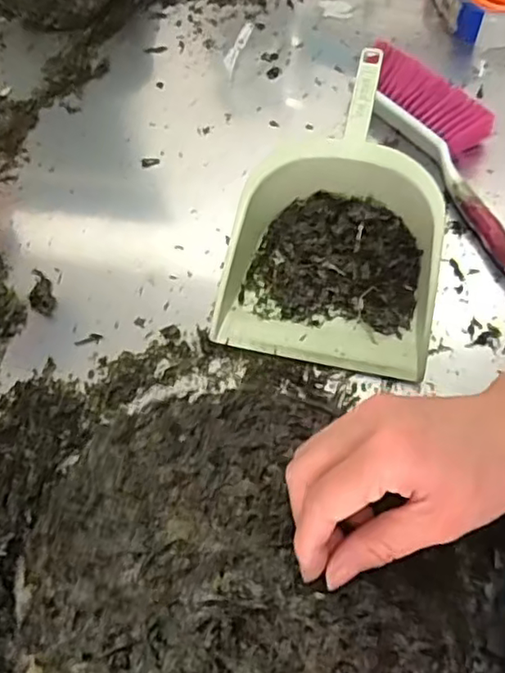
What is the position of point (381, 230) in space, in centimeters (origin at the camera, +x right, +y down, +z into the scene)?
(14.2, -11.7, 66.2)

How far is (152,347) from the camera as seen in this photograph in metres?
0.67

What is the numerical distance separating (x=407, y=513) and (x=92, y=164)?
647mm

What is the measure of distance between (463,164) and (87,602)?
643 millimetres

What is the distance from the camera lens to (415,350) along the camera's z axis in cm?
61.6

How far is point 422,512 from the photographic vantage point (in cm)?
27.0

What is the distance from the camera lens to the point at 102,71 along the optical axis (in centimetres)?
85.1

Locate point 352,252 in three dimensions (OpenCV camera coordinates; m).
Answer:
(0.109, -0.092, 0.657)

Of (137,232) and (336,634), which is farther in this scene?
(137,232)

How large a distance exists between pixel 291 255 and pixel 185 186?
0.18 m

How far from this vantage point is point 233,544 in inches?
11.86

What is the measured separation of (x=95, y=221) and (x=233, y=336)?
23.8cm

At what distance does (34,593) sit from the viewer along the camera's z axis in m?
0.27

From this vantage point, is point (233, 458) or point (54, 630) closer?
point (54, 630)

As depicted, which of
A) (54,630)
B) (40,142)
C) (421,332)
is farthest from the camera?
(40,142)

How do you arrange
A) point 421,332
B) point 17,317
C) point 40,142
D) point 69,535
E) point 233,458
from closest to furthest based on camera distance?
point 69,535 → point 233,458 → point 421,332 → point 17,317 → point 40,142

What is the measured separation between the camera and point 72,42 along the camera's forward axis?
0.88m

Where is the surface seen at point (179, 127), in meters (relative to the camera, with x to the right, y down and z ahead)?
(-0.097, -0.277, 0.788)

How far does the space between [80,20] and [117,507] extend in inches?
32.24

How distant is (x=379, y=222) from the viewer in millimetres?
662

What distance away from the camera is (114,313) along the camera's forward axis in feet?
2.26

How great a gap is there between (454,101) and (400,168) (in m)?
0.15

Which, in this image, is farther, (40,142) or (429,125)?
(40,142)
